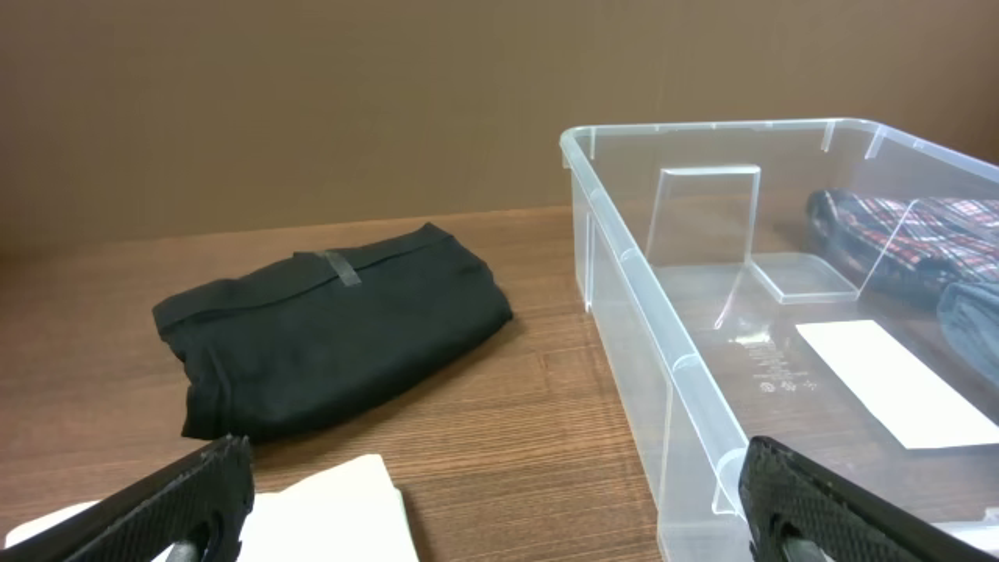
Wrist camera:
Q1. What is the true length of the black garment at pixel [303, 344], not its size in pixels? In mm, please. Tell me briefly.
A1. Around 222 mm, longest side.

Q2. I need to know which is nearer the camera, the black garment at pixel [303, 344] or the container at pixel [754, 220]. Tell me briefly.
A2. The nearer one is the black garment.

